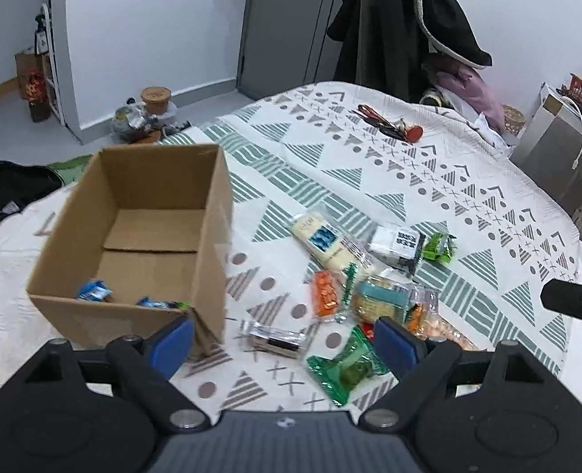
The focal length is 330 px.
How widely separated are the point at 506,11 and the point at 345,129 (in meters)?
0.817

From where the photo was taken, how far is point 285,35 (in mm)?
1365

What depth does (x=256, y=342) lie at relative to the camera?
291 millimetres

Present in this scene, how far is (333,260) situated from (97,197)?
0.916 feet

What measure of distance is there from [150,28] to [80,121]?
1.611 ft

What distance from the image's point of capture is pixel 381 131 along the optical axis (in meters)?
0.635

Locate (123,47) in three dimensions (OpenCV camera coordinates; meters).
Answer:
(-0.683, -0.778, 1.077)

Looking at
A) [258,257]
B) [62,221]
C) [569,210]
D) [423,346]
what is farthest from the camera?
[569,210]

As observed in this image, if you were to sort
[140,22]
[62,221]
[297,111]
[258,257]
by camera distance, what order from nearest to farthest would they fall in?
[62,221]
[258,257]
[297,111]
[140,22]

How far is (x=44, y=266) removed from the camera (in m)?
0.229

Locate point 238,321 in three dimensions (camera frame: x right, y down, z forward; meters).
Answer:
(-0.052, 0.083, 0.316)

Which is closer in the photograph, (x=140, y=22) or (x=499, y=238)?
(x=499, y=238)

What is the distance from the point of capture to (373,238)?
40.4 cm

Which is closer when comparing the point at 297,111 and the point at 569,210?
the point at 297,111

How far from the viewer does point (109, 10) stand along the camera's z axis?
91.7 centimetres

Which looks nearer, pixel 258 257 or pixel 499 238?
pixel 258 257

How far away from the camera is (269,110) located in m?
0.620

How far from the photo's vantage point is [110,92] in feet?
3.827

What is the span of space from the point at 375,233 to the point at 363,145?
9.51 inches

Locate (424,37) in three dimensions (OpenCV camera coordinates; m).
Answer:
(0.406, -0.603, 0.815)

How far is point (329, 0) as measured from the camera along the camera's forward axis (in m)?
1.128

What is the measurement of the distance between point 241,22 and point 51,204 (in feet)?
4.956

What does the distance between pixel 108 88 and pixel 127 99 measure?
119 mm
